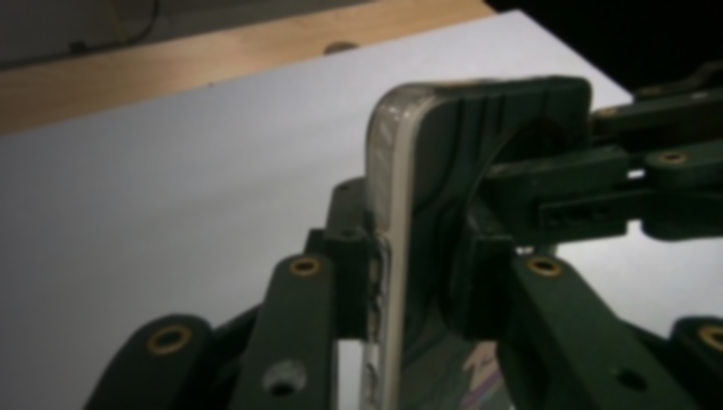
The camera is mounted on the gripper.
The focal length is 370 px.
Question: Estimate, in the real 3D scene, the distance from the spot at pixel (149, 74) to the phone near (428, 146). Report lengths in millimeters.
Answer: 361 mm

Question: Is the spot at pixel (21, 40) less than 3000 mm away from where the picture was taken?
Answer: yes

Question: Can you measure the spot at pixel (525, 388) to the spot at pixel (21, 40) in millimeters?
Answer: 1827 mm

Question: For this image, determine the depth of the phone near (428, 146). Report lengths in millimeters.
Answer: 72 mm

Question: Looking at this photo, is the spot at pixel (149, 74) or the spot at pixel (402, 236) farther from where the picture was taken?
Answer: the spot at pixel (149, 74)

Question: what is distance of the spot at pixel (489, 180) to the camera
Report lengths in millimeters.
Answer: 85 mm

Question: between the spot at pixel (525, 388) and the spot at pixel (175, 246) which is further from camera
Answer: the spot at pixel (175, 246)

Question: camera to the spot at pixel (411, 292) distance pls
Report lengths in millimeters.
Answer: 81 mm

